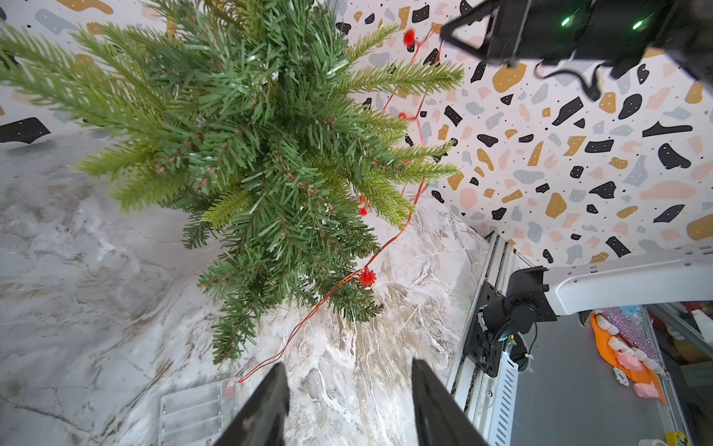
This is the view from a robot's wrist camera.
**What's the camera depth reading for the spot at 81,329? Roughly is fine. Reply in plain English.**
292 mm from the camera.

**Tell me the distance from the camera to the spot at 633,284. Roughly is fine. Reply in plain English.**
I'd say 350 mm.

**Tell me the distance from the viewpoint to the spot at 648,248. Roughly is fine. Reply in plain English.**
About 591 mm from the camera.

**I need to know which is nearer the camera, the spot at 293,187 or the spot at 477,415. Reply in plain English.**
Pretty sure it's the spot at 293,187.

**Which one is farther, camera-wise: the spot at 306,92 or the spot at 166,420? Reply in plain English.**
I think the spot at 166,420.

